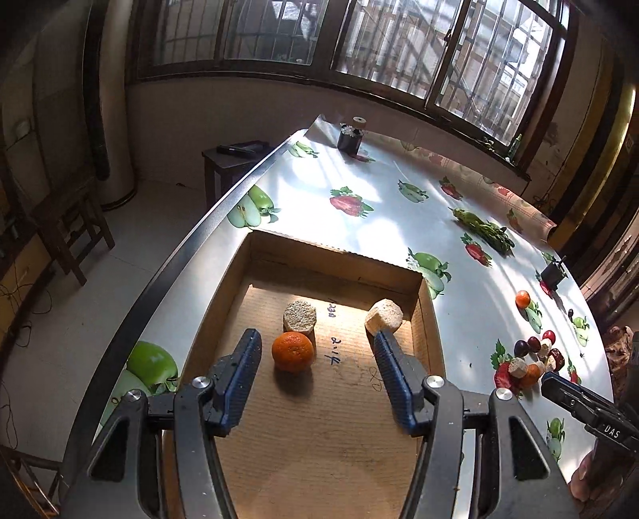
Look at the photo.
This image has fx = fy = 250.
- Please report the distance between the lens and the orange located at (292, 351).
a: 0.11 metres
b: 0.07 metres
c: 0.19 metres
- c
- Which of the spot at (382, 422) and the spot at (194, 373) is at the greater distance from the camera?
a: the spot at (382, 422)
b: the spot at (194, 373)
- a
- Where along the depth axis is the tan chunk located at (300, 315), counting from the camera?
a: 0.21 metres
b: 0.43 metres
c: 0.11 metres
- a
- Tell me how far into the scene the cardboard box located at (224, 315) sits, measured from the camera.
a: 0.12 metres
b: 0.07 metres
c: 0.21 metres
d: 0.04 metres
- c
